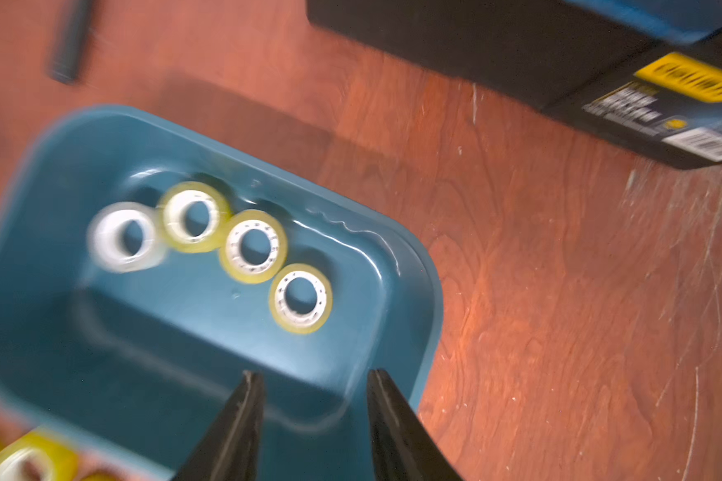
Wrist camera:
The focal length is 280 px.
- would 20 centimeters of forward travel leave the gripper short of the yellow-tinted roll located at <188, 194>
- No.
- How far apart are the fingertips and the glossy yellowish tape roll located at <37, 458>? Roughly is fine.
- 26 centimeters.
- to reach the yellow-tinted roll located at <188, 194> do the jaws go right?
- No.
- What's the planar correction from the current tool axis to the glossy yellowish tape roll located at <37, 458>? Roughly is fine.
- Left 21 centimeters and down 14 centimeters.
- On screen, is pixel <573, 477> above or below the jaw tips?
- Below.
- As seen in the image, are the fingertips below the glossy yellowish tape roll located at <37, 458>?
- No.
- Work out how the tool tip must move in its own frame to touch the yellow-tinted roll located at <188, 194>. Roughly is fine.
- Left 10 centimeters, up 2 centimeters and forward 13 centimeters.
